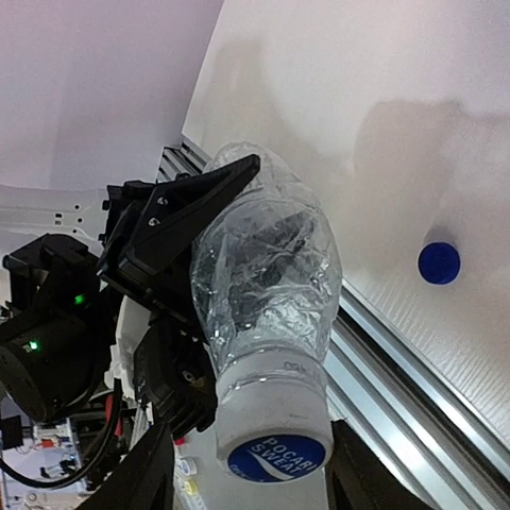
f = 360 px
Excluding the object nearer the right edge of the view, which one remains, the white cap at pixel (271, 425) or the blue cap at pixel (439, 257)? the white cap
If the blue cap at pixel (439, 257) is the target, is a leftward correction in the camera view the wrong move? yes
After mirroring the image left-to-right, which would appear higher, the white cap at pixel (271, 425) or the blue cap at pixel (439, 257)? the blue cap
